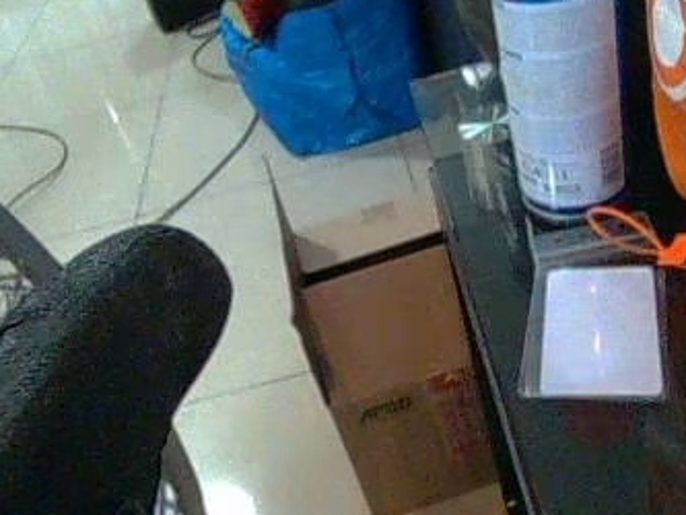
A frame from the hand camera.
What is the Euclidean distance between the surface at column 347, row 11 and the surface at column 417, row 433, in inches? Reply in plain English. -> Straight-line distance, the surface at column 347, row 11 to the surface at column 417, row 433: 28.9 in.
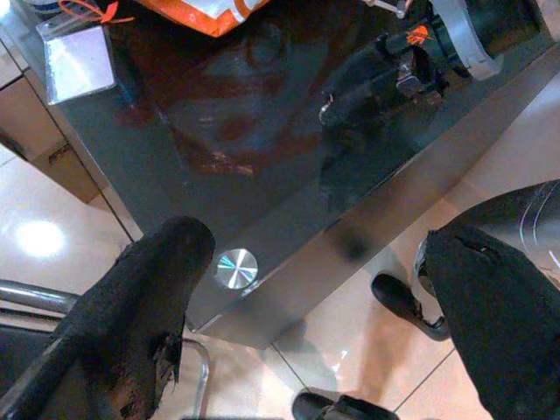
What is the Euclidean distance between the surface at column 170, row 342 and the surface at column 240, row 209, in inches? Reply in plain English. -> Straight-line distance, the surface at column 170, row 342 to the surface at column 240, row 209: 7.7 in.
